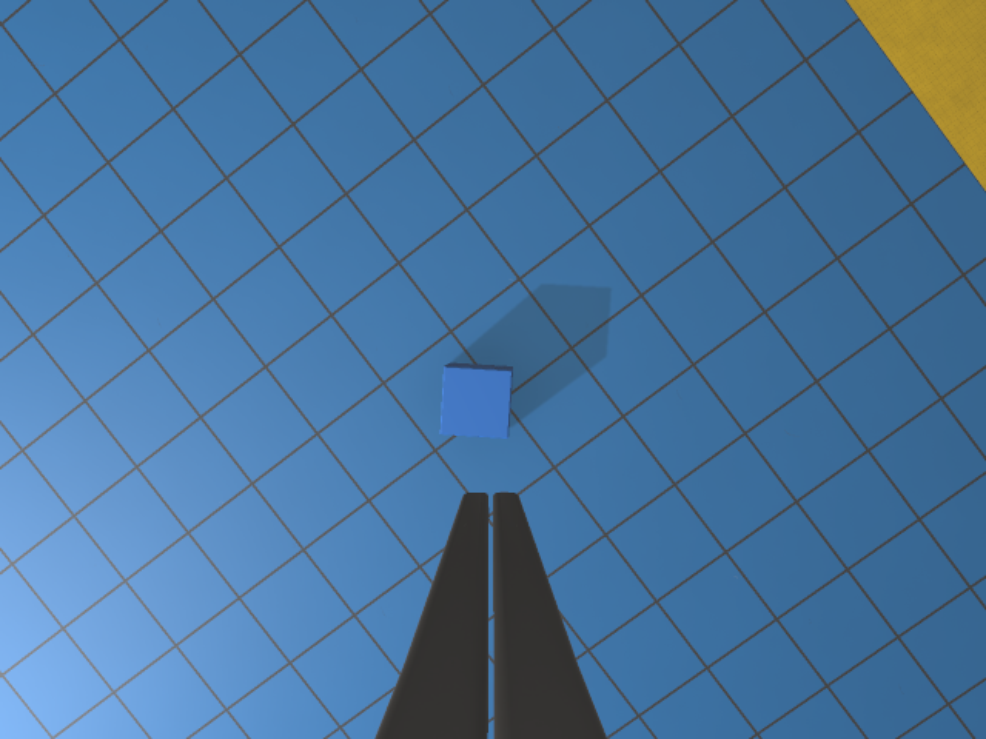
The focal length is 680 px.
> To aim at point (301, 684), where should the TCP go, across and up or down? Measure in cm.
13.0 cm left, 29.6 cm down
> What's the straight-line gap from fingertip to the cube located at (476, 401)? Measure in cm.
25.1 cm
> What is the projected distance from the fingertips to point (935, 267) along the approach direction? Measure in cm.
29.0 cm
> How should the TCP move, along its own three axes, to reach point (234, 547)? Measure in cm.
17.4 cm left, 20.8 cm down, 24.0 cm forward
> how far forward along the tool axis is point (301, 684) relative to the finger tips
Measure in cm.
20.4 cm
